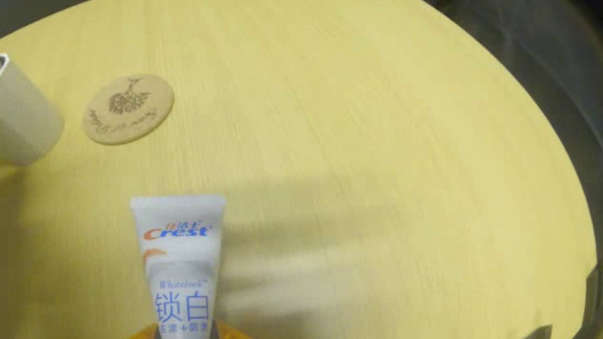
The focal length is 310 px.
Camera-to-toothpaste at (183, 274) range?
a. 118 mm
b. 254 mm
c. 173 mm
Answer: a.
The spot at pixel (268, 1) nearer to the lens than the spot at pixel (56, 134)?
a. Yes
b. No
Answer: b.
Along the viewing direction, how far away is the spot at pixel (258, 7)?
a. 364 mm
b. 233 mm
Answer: a.
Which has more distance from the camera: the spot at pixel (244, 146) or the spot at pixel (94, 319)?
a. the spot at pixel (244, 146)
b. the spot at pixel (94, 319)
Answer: a.
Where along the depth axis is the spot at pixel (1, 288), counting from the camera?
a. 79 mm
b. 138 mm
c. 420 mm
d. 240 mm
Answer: b.
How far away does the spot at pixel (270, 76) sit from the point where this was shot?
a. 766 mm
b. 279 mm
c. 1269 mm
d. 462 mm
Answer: b.
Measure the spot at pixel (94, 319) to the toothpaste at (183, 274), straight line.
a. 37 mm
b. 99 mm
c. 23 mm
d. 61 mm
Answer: b.
